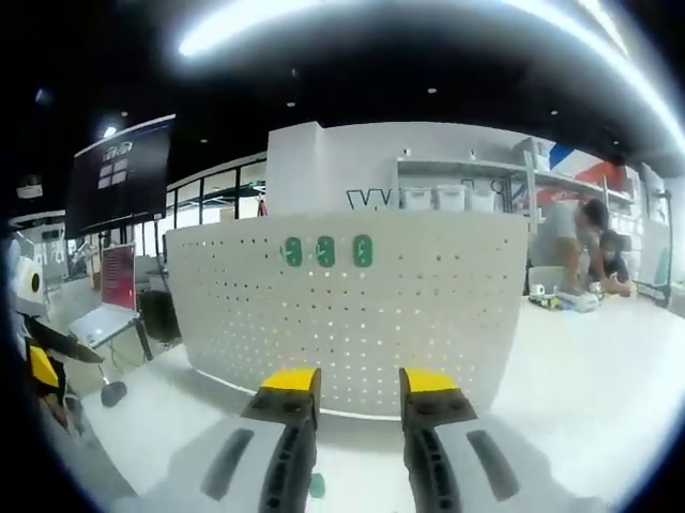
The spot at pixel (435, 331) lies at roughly 30.8 cm from the camera.
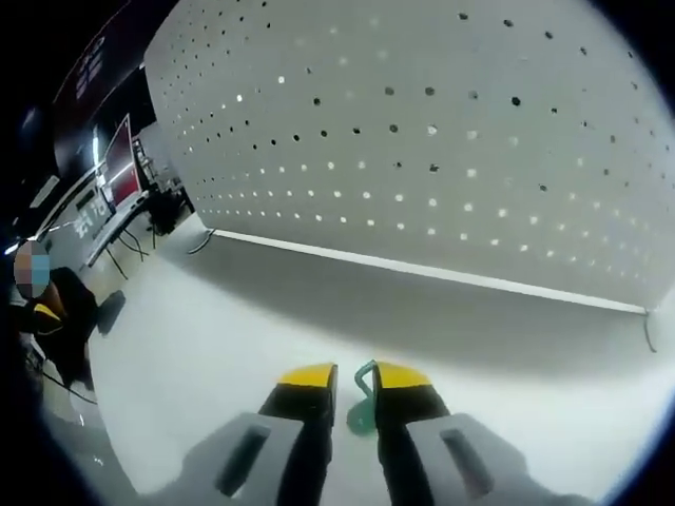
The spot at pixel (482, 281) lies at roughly 17.7 cm from the camera.
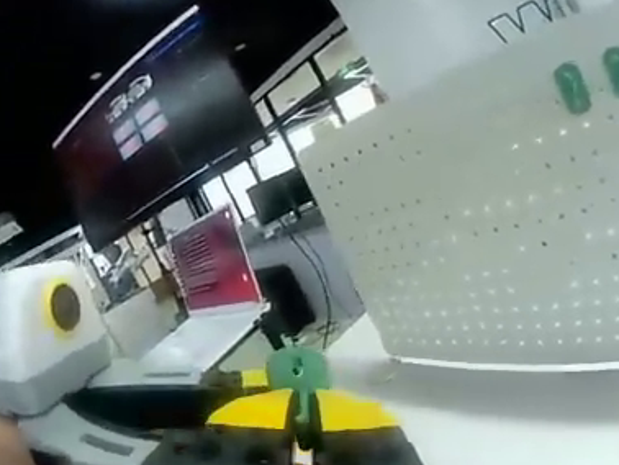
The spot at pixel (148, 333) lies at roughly 383.4 cm from the camera.
